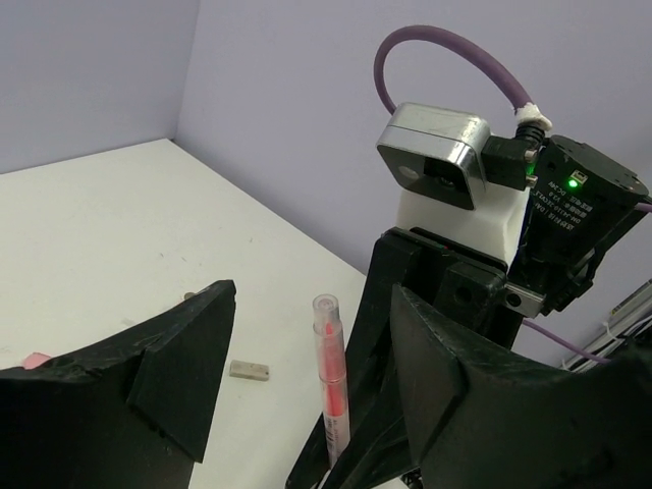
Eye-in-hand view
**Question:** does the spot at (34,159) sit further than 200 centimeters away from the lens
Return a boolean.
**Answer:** False

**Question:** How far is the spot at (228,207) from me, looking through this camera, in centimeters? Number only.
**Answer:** 84.6

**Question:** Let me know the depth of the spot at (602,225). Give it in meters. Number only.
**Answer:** 0.207

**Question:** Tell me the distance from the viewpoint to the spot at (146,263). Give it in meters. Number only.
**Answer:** 0.647

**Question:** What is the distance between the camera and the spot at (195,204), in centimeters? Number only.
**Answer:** 81.1

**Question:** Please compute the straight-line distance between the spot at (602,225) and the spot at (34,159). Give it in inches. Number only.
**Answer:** 33.5

